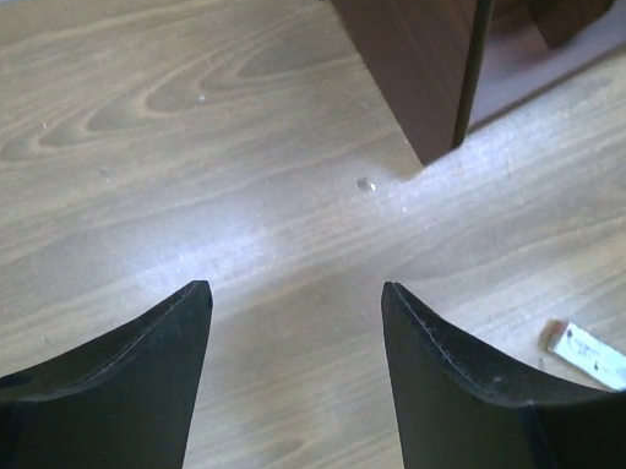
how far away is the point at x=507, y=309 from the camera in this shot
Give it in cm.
28.8 centimeters from the camera.
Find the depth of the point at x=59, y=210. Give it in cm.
Approximately 27.1 centimeters.
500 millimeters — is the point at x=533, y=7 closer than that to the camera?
Yes
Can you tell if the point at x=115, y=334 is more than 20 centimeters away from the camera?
No
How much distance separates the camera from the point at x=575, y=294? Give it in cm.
Estimated at 29.2 centimeters.
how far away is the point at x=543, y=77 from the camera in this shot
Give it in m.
I'd say 0.254 meters.
